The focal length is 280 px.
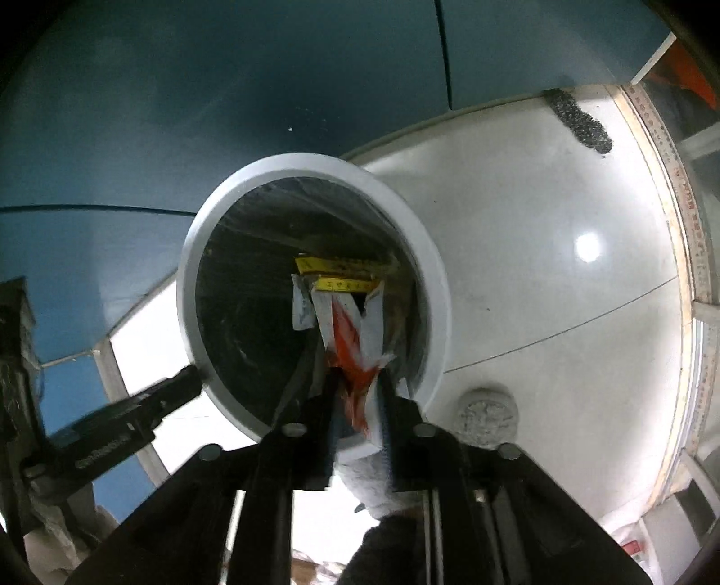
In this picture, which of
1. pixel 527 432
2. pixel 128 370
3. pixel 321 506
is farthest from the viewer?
pixel 128 370

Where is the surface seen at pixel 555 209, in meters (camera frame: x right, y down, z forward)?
(0.303, -0.149, 0.330)

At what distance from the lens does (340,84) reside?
0.182m

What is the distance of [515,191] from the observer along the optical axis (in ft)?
1.133

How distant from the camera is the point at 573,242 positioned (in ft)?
1.079

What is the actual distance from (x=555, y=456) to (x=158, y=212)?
755 mm

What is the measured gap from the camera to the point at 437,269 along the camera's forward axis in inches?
5.69

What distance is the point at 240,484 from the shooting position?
2.58 inches

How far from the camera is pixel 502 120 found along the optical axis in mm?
324

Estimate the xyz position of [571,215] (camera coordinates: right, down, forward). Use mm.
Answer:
(331, -141, 322)

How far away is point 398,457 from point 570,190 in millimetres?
462

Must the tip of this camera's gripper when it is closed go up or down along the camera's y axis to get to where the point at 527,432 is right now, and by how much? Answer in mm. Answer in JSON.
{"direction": "down", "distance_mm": 191}

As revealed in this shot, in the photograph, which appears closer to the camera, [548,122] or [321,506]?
[548,122]

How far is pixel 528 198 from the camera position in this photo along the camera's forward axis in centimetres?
34.1

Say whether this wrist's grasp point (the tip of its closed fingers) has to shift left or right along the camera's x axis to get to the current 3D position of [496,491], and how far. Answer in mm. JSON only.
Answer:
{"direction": "right", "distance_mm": 37}

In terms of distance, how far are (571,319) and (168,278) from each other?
828 millimetres

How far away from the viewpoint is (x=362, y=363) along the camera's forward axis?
13.3cm

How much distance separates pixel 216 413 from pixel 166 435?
0.400 meters

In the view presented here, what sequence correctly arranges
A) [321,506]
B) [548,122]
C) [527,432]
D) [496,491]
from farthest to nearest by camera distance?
[321,506]
[527,432]
[548,122]
[496,491]

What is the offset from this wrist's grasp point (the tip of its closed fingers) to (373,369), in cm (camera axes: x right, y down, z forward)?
(0.6, -0.5, 0.4)

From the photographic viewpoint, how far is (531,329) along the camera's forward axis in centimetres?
37.3

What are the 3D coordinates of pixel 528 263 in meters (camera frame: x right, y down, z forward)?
(0.256, -0.064, 0.360)

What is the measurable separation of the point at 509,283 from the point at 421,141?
10.08 inches

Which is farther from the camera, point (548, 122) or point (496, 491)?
point (548, 122)

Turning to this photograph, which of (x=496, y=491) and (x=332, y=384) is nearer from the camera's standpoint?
(x=496, y=491)

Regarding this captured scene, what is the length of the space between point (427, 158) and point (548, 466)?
2.002 ft

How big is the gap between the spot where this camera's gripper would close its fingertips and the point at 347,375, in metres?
0.008
